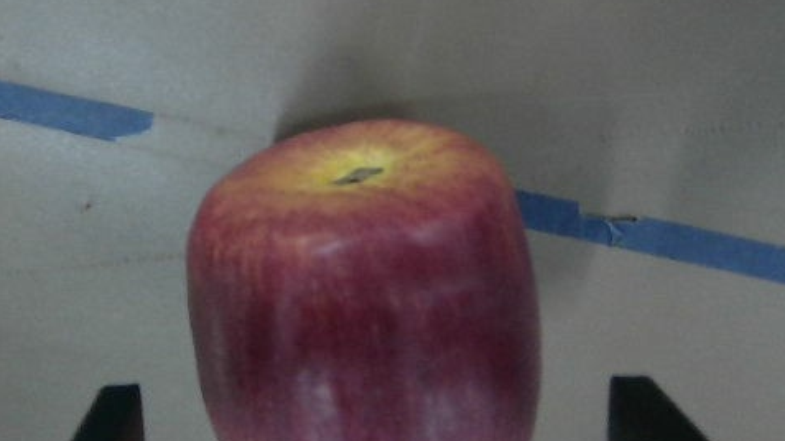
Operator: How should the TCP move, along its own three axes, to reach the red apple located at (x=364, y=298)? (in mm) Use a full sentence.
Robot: The three-part move needed to put the fingertips on the red apple located at (x=364, y=298) is 3 mm left, 32 mm up and 29 mm back.
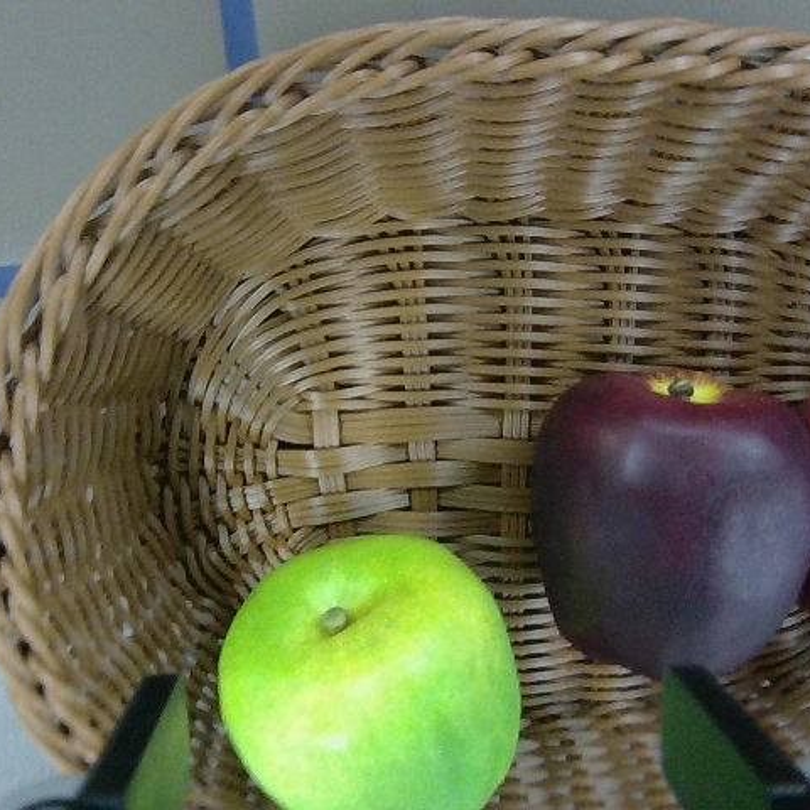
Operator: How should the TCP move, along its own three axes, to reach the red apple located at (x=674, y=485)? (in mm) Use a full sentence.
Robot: The three-part move needed to put the fingertips on the red apple located at (x=674, y=485) is 70 mm right, 31 mm up and 50 mm forward.
